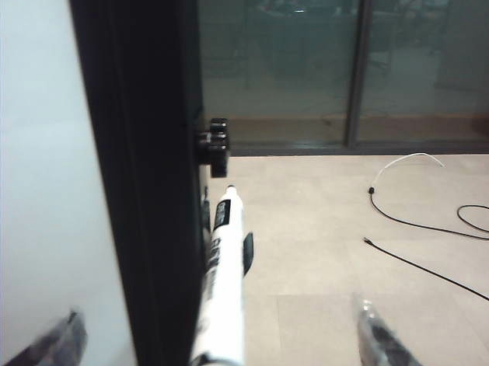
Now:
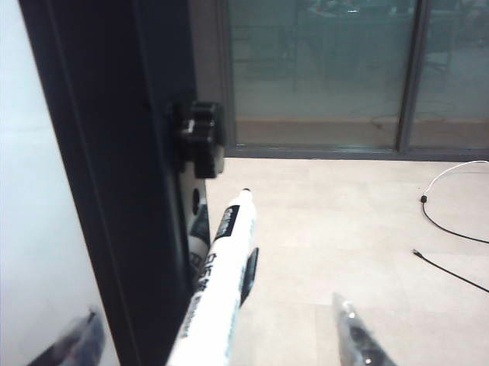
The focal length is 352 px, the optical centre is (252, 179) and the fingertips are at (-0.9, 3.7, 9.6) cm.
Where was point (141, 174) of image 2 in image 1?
[174, 175]
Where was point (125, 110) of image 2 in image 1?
[165, 127]
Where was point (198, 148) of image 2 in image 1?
[216, 155]
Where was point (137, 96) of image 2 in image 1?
[175, 117]
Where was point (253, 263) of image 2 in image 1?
[249, 244]
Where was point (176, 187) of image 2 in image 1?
[197, 185]
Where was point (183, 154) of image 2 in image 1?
[201, 159]
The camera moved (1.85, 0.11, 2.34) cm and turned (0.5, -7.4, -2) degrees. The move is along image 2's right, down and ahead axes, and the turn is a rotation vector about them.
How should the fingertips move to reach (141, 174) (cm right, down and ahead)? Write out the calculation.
Same point in image 1: (174, 175)
Lens distortion: small
With the camera's turn undone = (174, 175) rotated by (-0.5, 7.4, 2) degrees = (221, 176)
Shift in x = 221 − 141 = 80 px
Pixels from centre = 221 − 252 = -31 px
Depth = (focal length × move right − pixels from centre × move ahead) / shift = (352 × 1.85 − (-31) × 2.34) / 80 = (651.2 − (-72.54)) / 80 = 723.74 / 80 = 9.0 cm
Right of the camera = (x − centre x) × depth / focal length = (141 − 252) × 9.0 / 352 = -2.8 cm
Down from the camera = (y − centre y) × depth / focal length = (174 − 179) × 9.0 / 352 = -0.1 cm
From the fingertips = (right, down, depth) − fingertips = (-2.8, -0.1, 9.0) − (-0.9, 3.7, 9.6) = (-1.9, -3.8, -0.6) cm
Between the fingers? no
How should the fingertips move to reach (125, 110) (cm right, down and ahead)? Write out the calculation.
Same point in image 1: (165, 127)
Lens distortion: small
With the camera's turn undone = (165, 127) rotated by (-0.5, 7.4, 2) degrees = (214, 129)
Shift in x = 214 − 125 = 89 px
Pixels from centre = 214 − 252 = -38 px
Depth = (focal length × move right − pixels from centre × move ahead) / shift = (352 × 1.85 − (-38) × 2.34) / 89 = (651.2 − (-88.92)) / 89 = 740.12 / 89 = 8.3 cm
Right of the camera = (x − centre x) × depth / focal length = (125 − 252) × 8.3 / 352 = -3.0 cm
Down from the camera = (y − centre y) × depth / focal length = (110 − 179) × 8.3 / 352 = -1.6 cm
From the fingertips = (right, down, depth) − fingertips = (-3.0, -1.6, 8.3) − (-0.9, 3.7, 9.6) = (-2.1, -5.3, -1.3) cm
Between the fingers? no
